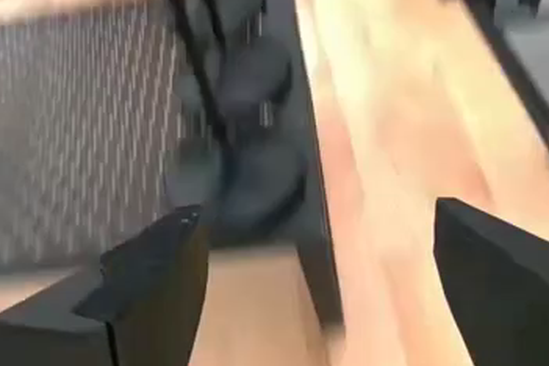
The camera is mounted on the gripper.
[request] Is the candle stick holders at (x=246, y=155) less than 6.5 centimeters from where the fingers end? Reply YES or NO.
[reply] NO.
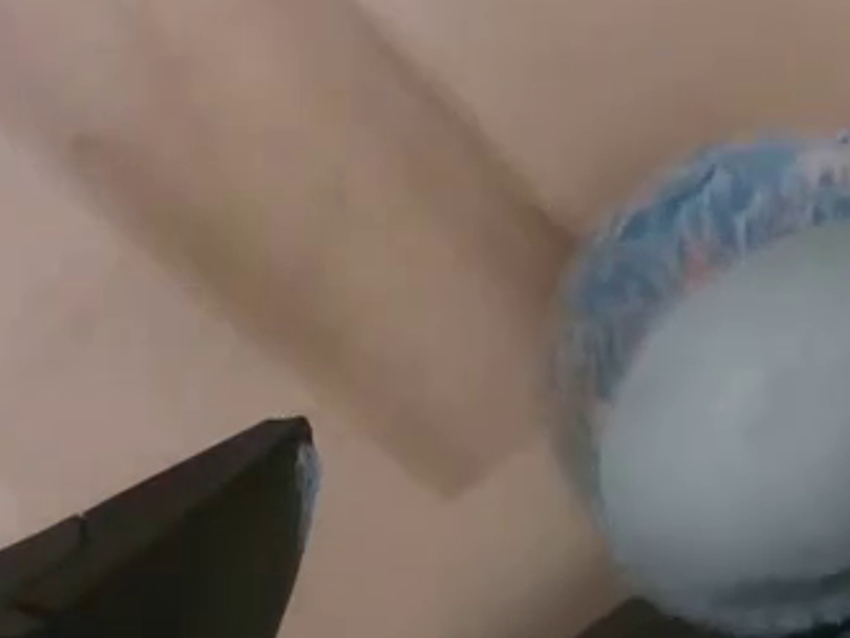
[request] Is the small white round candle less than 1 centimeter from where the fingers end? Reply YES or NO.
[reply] NO.
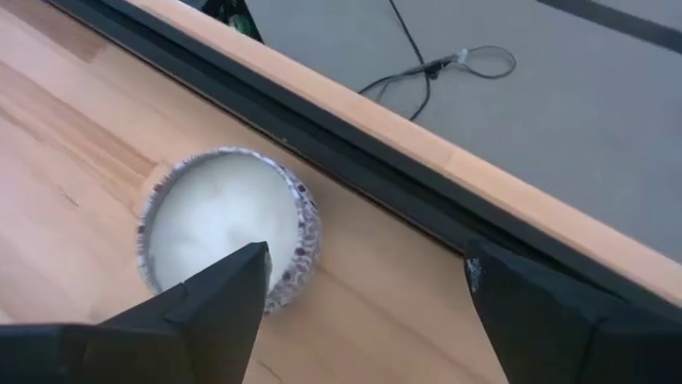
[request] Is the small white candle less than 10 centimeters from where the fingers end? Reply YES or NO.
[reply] YES.
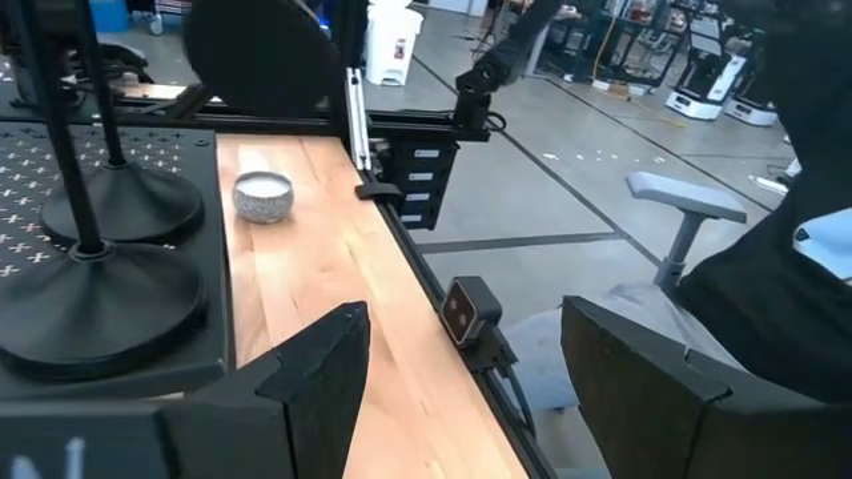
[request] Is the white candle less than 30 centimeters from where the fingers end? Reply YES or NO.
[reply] NO.
